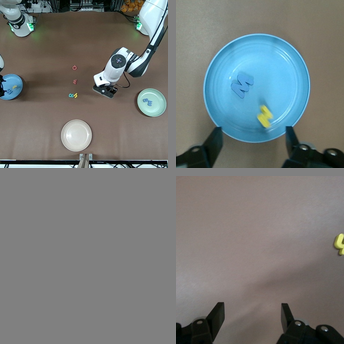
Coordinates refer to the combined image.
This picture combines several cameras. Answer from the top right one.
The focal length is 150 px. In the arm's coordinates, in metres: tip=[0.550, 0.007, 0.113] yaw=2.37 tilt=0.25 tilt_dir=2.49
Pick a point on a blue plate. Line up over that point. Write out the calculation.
Blue plate: pixel (286, 73)
Spot straight below the gripper: (242, 104)
Gap right in the picture ~ 0.090 m
Gap up in the picture ~ 0.057 m
Picture right, in the arm's axes = (cos(yaw), sin(yaw)) = (cos(2.37), sin(2.37)) = (-0.717, 0.697)
Picture up, in the arm's axes = (-sin(yaw), cos(yaw)) = (-0.697, -0.717)
Move = gap right * picture right + gap up * picture up = 0.090 * (-0.717, 0.697) + 0.057 * (-0.697, -0.717) = (-0.104, 0.022) m
Target = tip + move = (0.550, 0.007) + (-0.104, 0.022) = (0.446, 0.029) m
Distance to move = sqrt((-0.104)**2 + 0.022**2) = 0.106 m
Lined up before the move (within 0.02 m)? 0.106 >= 0.02, so no
